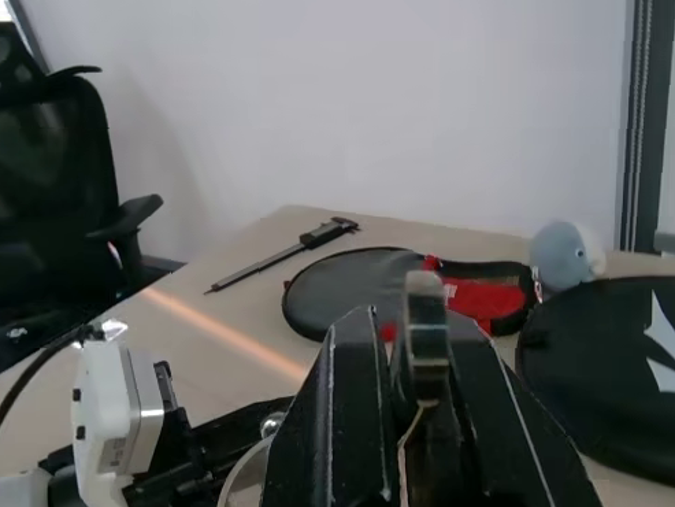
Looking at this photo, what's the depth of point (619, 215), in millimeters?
Roughly 759 millimeters from the viewpoint.
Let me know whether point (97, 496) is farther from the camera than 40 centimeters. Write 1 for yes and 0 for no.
0
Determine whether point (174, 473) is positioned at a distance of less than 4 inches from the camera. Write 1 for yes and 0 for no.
0
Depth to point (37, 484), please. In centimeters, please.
25.2 centimeters, roughly.
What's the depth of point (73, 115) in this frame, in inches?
Close to 49.0 inches.
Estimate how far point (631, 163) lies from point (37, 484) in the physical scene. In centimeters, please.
Close to 74.5 centimeters.
